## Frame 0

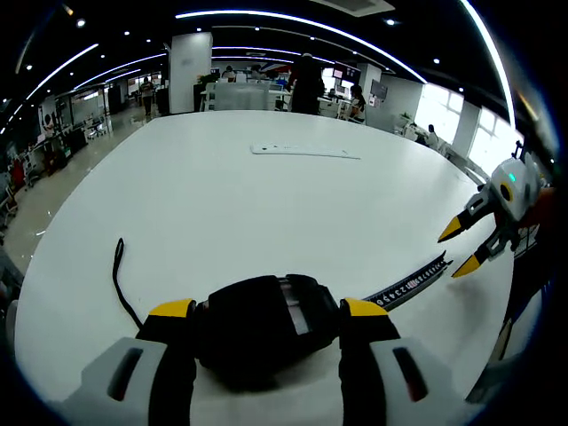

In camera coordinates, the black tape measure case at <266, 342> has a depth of 6.3 cm.
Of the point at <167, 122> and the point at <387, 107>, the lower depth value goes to the point at <167, 122>.
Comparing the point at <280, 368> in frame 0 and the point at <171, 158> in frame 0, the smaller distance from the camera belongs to the point at <280, 368> in frame 0.
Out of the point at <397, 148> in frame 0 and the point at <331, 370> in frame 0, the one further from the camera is the point at <397, 148> in frame 0.
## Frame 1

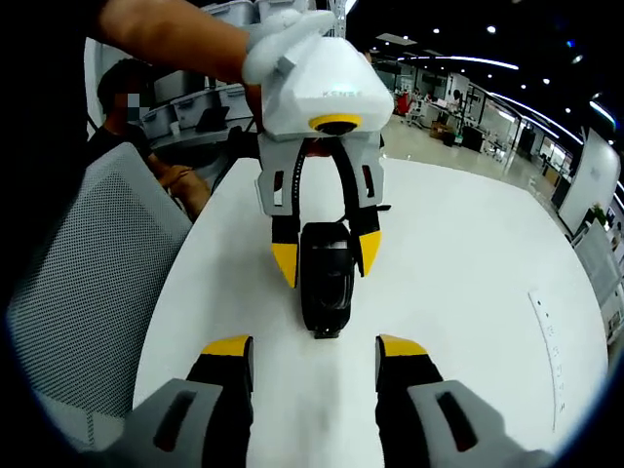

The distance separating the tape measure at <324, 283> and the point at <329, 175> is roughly 30.8 cm.
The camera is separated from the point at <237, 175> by 41.6 cm.
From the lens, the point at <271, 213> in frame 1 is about 15.4 cm away.
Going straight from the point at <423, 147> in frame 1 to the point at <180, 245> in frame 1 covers 372.1 cm.
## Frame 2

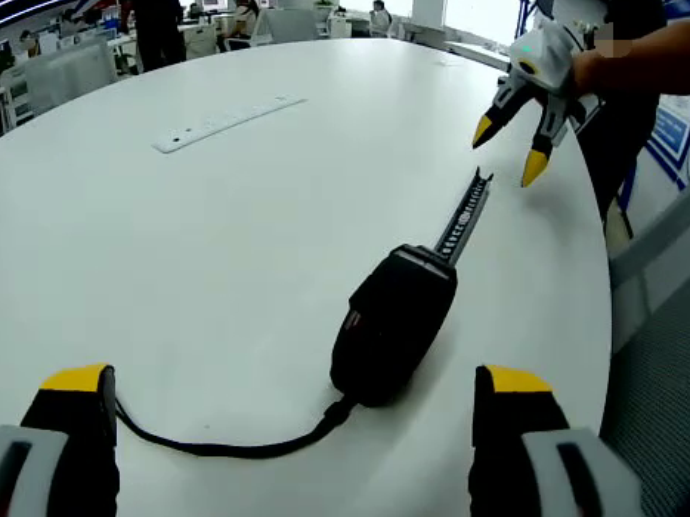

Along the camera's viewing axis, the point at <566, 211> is 37.8 cm out.
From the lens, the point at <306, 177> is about 34.0 cm away.
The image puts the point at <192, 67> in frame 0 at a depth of 357.8 cm.
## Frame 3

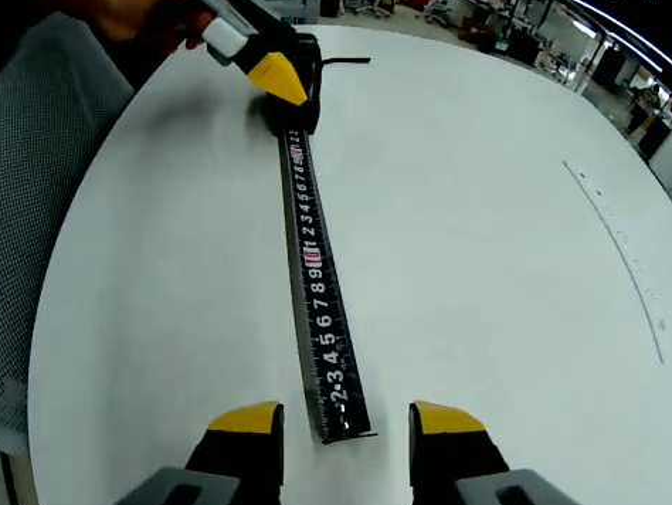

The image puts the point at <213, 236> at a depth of 18.7 cm.
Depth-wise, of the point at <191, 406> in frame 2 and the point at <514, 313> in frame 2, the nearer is the point at <191, 406> in frame 2.
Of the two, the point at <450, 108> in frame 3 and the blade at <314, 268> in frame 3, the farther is the point at <450, 108> in frame 3.
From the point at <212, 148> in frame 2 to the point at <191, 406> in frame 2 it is 33.0 cm.
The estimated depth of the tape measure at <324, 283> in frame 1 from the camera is 15.6 cm.
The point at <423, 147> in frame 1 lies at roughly 292.1 cm from the camera.
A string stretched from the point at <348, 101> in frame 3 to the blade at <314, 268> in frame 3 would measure 22.1 cm.
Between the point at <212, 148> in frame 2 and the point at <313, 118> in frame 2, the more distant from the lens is the point at <313, 118> in frame 2.
